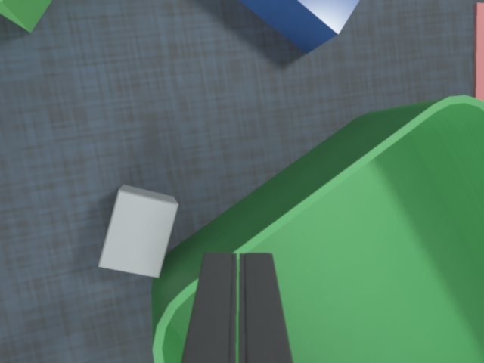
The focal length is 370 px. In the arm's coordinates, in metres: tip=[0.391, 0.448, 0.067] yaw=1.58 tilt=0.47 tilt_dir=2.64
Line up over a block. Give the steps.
Block: pixel (138, 231)
Going straight down, the gripper lands at: (190, 213)
Error right in the image ≈ -0.028 m
Error up in the image ≈ -0.003 m
Image right, in the arm's axes = (cos(yaw), sin(yaw)) = (cos(1.58), sin(1.58)) = (-0.009, 1.000)
Image up, in the arm's axes = (-sin(yaw), cos(yaw)) = (-1.000, -0.009)
Move = error right * image right + error up * image up = -0.028 * (-0.009, 1.000) + (-0.003) * (-1.000, -0.009) = (0.003, -0.028) m
Target = tip + move = (0.391, 0.448) + (0.003, -0.028) = (0.394, 0.420) m
Distance to move = sqrt(0.003^2 + (-0.028)^2) = 0.028 m
Lined up before moving (within 0.02 m)? 0.028 >= 0.02, so no
